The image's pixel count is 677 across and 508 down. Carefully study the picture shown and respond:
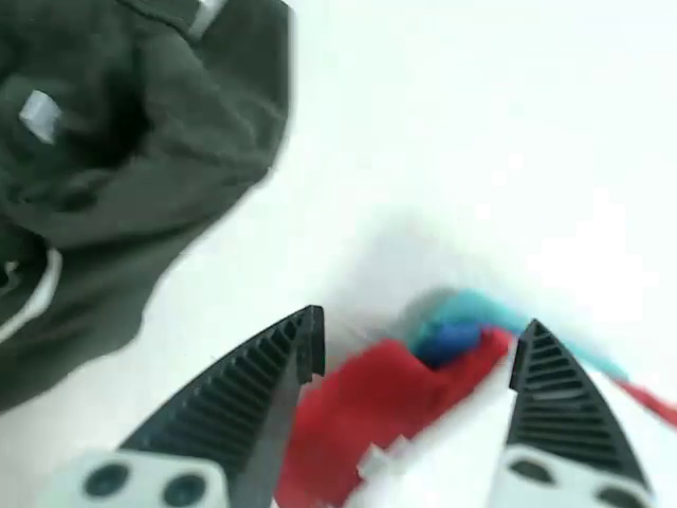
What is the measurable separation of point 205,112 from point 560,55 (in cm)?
19.8

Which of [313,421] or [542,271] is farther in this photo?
[542,271]

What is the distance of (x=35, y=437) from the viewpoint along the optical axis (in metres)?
0.251

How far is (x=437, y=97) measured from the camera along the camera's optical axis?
0.864 ft

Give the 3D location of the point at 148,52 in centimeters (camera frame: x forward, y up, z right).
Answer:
(23.2, 9.8, -9.7)

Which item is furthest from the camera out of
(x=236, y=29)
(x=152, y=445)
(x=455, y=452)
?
(x=236, y=29)

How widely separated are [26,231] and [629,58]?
338 millimetres

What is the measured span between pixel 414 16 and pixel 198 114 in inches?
4.96

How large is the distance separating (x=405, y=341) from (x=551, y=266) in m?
0.098

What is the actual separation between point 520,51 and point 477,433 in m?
0.204

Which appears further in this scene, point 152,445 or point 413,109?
point 413,109

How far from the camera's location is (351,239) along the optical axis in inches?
10.42

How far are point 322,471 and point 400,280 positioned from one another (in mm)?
107

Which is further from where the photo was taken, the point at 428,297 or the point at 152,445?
the point at 428,297

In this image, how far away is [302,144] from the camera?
255 millimetres

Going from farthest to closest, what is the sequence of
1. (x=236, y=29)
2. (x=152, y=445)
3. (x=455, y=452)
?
(x=236, y=29) → (x=455, y=452) → (x=152, y=445)

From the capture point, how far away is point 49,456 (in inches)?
9.94

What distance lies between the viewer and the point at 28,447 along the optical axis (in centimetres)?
25.0

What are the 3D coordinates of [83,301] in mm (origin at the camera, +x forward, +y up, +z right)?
(240, -23, -133)

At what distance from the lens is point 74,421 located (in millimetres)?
253

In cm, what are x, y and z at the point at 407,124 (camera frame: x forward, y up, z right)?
(26.2, 7.2, 3.2)

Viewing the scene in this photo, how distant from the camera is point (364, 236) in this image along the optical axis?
0.266 m

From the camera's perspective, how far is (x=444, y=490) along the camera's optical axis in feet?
0.646
